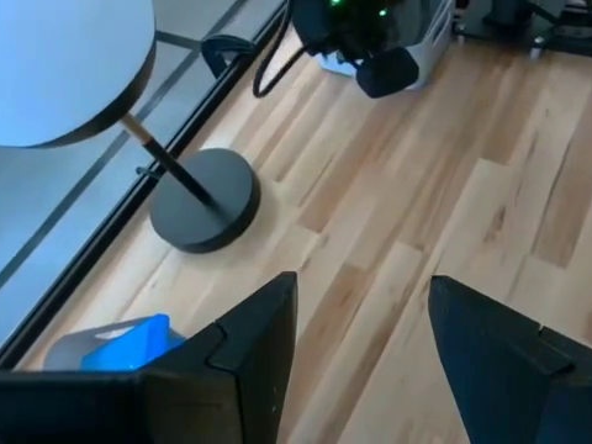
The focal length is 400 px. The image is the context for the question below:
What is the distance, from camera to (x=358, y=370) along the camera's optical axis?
0.412 meters

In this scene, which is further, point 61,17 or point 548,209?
point 548,209

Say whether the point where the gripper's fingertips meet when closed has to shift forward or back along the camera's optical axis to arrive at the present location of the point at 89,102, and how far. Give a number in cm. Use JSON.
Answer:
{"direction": "forward", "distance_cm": 20.8}

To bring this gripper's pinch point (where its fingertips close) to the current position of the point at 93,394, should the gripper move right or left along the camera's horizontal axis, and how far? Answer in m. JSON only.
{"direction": "left", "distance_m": 0.038}

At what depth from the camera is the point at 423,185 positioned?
486mm

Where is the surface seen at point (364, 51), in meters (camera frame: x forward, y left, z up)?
(0.433, -0.075, 0.187)

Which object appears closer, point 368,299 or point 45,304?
point 368,299

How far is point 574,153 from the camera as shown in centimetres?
44.6

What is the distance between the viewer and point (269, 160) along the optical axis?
1.889 feet

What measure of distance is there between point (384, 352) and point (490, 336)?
367 mm

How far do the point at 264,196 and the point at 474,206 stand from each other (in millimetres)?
270

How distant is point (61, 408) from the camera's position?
3.6cm

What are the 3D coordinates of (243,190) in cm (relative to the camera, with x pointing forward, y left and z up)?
(52.8, 6.6, 4.1)

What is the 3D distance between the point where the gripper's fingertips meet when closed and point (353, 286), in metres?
0.354

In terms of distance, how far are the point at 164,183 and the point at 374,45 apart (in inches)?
13.14

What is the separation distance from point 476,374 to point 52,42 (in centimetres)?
34.4

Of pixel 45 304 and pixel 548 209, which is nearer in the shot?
pixel 548 209

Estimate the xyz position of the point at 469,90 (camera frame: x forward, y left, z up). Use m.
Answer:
(0.530, -0.239, 0.181)

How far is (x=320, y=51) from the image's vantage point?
1.392 feet

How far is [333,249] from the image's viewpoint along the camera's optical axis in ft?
1.584

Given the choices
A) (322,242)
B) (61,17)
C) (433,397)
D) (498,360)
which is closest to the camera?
(498,360)

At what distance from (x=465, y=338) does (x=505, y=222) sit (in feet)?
1.342

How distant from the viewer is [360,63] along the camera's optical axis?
1.482 ft

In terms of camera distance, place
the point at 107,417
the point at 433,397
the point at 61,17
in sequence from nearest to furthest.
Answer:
the point at 107,417, the point at 61,17, the point at 433,397

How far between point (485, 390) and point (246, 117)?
598 millimetres

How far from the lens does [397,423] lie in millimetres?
378

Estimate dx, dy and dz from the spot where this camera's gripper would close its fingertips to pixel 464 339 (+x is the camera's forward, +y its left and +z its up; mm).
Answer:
(-27, -15, -5)
